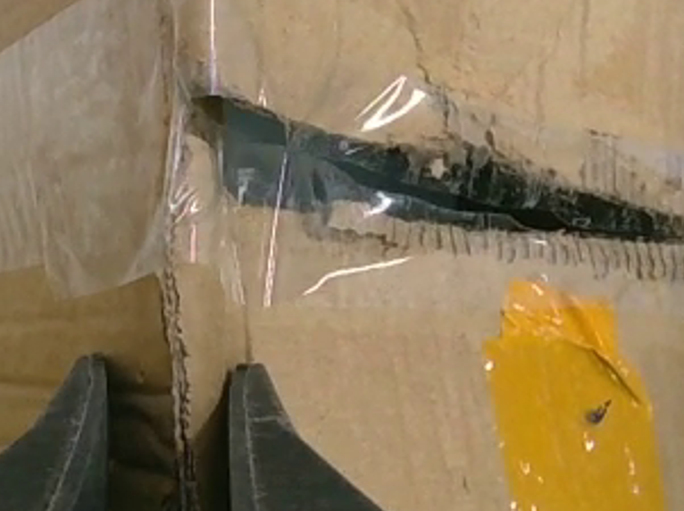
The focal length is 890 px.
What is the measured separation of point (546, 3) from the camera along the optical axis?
20.6 centimetres

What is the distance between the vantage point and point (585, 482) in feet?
0.634

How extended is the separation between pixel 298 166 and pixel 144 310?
0.041 metres

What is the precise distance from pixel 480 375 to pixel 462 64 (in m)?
0.063

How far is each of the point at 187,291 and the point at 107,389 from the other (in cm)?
1.9

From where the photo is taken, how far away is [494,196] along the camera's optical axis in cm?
19.1

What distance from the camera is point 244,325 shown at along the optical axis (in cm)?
14.1

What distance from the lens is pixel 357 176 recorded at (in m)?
0.165

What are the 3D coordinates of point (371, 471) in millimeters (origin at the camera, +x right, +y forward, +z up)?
(5, 158, -38)

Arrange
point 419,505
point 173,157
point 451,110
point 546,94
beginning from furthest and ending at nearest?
point 546,94
point 451,110
point 419,505
point 173,157

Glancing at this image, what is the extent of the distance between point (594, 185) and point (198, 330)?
117mm

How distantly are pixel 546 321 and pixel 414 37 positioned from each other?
0.218 ft

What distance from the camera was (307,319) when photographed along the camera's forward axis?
0.154 meters

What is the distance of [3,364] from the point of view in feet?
0.513

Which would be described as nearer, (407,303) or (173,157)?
(173,157)

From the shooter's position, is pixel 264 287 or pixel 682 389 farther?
pixel 682 389

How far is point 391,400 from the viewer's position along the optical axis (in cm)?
16.4

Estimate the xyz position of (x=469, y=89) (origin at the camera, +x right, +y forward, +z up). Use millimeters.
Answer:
(25, 188, 34)

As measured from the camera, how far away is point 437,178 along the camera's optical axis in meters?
0.180

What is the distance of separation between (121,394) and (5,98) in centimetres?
7.1

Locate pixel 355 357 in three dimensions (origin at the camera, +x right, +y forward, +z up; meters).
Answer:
(0.002, 0.160, -0.018)

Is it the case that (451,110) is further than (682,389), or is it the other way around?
(682,389)

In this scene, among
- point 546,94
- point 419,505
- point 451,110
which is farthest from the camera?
point 546,94
